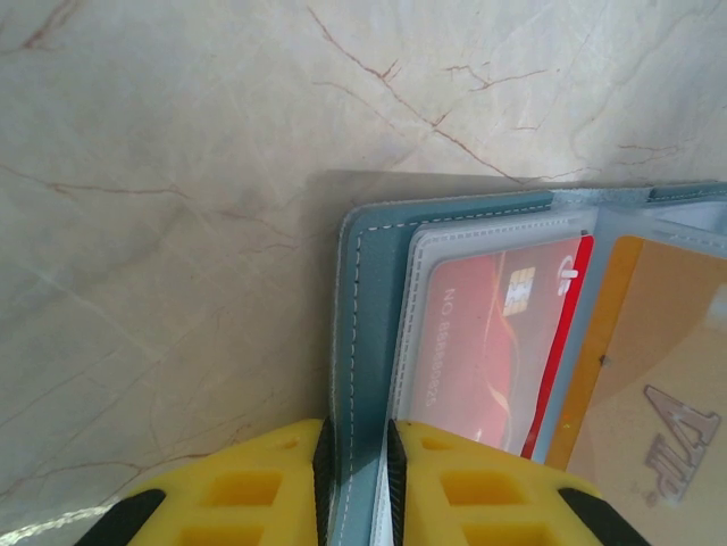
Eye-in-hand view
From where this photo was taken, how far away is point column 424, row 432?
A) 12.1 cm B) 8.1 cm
B
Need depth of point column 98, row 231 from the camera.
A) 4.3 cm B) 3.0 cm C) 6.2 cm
C
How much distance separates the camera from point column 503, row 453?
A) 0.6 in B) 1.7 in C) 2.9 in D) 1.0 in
C
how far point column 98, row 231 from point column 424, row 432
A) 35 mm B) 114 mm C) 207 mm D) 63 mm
D
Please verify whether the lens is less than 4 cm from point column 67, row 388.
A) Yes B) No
B
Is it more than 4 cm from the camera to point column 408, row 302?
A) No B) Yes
B
